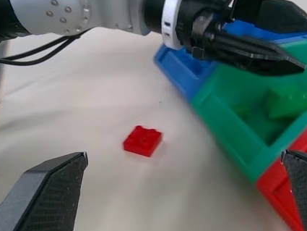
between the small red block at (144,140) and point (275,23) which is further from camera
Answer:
the small red block at (144,140)
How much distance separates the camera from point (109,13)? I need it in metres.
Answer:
about 0.239 m
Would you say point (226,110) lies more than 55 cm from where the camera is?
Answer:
no
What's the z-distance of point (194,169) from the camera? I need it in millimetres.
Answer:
about 271 mm
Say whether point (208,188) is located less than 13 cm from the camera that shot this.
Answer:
no
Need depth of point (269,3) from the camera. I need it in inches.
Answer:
about 9.7 in
